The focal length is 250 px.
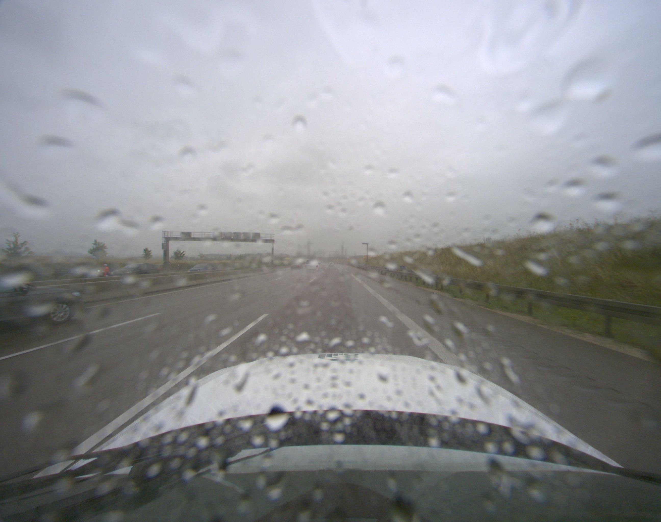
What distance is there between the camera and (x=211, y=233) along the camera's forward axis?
44357 mm

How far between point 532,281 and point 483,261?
6.47 meters

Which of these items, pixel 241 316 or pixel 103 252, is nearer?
pixel 241 316

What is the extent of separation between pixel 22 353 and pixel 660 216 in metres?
19.3

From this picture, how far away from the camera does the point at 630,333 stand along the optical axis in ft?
19.6

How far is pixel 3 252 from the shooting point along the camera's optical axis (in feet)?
89.5

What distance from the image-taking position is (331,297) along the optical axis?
35.1 ft

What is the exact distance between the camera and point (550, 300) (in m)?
6.00

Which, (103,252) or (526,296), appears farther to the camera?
(103,252)

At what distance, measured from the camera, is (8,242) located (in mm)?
27918

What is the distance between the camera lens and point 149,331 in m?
5.63

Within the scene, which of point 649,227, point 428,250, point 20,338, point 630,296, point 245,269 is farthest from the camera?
point 428,250

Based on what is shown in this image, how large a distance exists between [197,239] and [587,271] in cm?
5001

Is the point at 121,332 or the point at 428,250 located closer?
the point at 121,332

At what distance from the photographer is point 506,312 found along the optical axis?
7206 millimetres

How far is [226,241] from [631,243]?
47133mm

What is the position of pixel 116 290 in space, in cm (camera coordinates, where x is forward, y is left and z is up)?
(1176, 1039, -144)

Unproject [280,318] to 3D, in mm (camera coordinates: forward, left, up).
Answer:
(6603, 1466, -1570)

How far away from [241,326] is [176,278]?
13.0 m

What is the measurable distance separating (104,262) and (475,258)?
4585 cm

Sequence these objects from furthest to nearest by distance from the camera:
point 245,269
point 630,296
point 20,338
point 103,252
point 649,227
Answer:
point 103,252, point 245,269, point 649,227, point 630,296, point 20,338

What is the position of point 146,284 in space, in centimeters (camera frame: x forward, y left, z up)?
(1352, 1030, -134)

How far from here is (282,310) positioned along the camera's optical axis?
792cm
